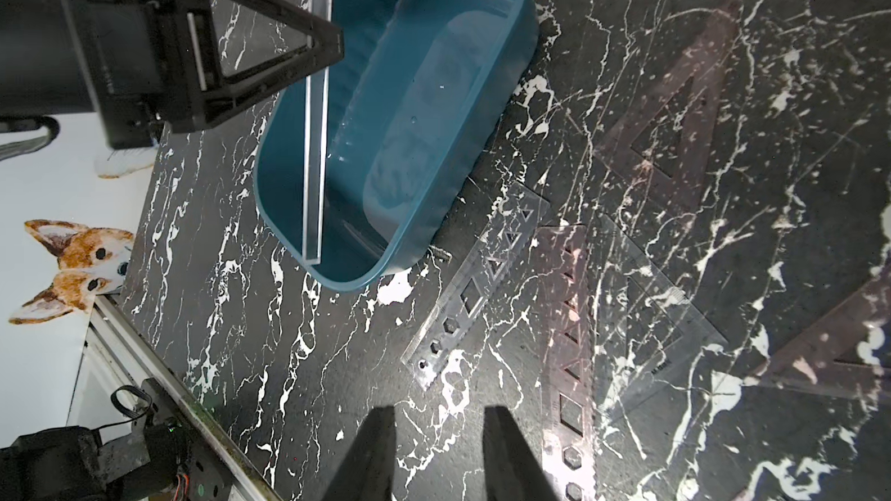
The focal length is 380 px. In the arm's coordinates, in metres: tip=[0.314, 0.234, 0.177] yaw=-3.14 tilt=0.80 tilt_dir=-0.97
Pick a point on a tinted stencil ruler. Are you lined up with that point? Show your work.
Tinted stencil ruler: at (569, 364)
Spot straight below the gripper: (583, 340)
Offset right in the picture ≈ -0.010 m
Offset up in the picture ≈ -0.014 m
Picture right, in the arm's axes = (cos(yaw), sin(yaw)) = (cos(-3.14), sin(-3.14)) = (-1.000, -0.002)
Picture up, in the arm's axes = (-sin(yaw), cos(yaw)) = (0.002, -1.000)
Move = offset right × picture right + offset up × picture up = -0.010 × (-1.000, -0.002) + (-0.014) × (0.002, -1.000) = (0.010, 0.014) m
Target = tip + move = (0.314, 0.234) + (0.010, 0.014) = (0.324, 0.248) m
Distance to move = √(0.010² + 0.014²) = 0.017 m
Lined up (within 0.02 m)? 0.017 < 0.02, so yes
